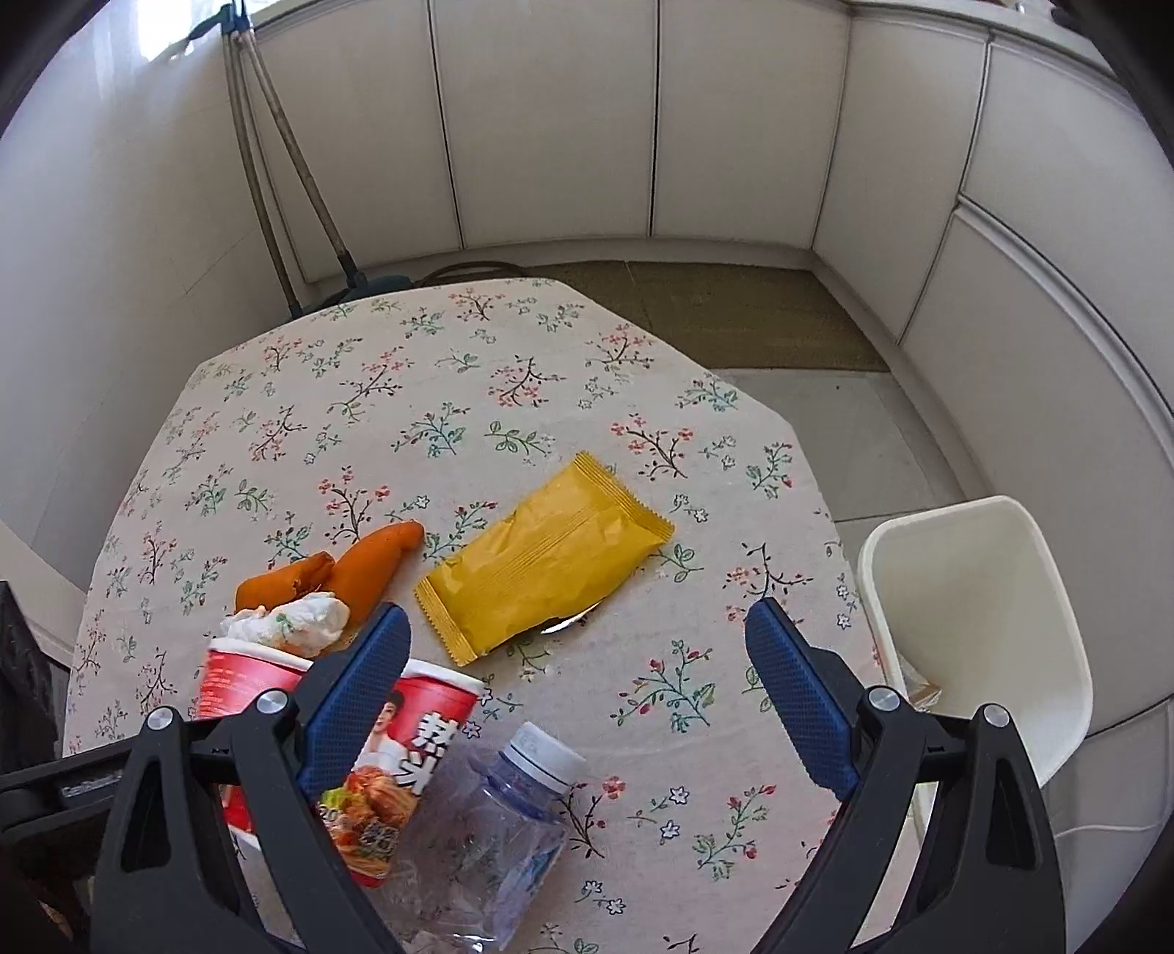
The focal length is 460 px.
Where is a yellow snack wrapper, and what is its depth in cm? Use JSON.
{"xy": [544, 558], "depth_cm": 21.1}
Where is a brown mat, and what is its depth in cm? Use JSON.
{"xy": [734, 309], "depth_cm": 79.7}
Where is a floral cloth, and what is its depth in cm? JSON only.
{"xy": [456, 382], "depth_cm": 30.6}
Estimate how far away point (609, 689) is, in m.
0.192
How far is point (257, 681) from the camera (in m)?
0.137
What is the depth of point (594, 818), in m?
0.156
